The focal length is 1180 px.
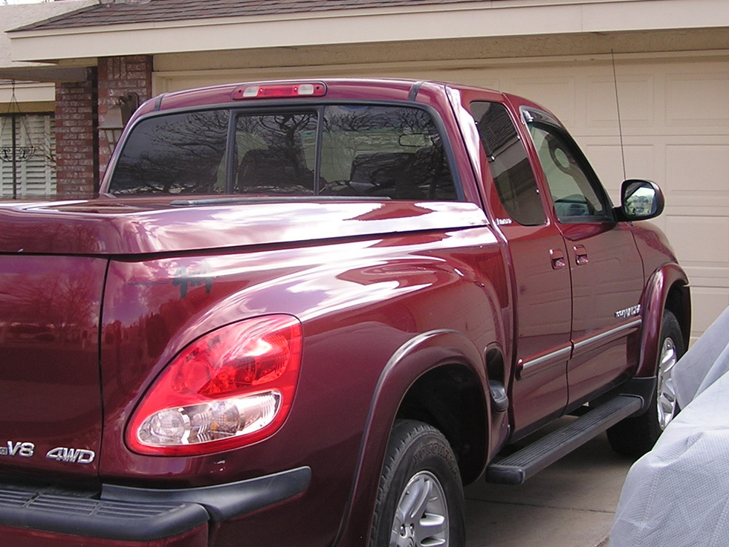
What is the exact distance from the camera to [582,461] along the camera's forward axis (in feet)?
22.1

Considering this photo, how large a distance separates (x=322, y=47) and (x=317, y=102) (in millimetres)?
6856

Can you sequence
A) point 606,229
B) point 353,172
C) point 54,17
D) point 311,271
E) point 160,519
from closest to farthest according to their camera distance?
point 160,519 < point 311,271 < point 353,172 < point 606,229 < point 54,17

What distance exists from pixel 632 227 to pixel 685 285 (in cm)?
90

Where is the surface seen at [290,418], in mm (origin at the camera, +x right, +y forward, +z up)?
(-189, 3022, -370)

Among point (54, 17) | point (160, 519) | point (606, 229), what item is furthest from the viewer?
point (54, 17)

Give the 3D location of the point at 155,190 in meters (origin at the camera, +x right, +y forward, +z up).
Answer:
(-0.91, 5.07, 0.36)

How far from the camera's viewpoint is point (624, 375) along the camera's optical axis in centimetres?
604

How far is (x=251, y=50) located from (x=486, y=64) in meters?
2.48

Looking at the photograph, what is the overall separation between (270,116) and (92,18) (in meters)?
7.70

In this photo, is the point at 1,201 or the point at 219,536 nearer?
the point at 219,536

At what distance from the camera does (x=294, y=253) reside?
3341 mm

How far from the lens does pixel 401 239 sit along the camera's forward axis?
12.8 ft

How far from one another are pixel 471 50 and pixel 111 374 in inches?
336

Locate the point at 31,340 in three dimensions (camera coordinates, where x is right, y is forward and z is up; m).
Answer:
(-0.83, 2.92, -0.17)

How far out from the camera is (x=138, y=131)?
5.16 metres

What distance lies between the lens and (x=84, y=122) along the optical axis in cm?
1446

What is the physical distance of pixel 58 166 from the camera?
48.5 feet

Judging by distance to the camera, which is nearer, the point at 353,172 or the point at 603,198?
the point at 353,172

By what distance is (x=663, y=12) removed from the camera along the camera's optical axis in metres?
9.39

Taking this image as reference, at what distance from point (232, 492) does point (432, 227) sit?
1472 millimetres

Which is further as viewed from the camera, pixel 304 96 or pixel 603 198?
pixel 603 198

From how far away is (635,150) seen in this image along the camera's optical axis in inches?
411
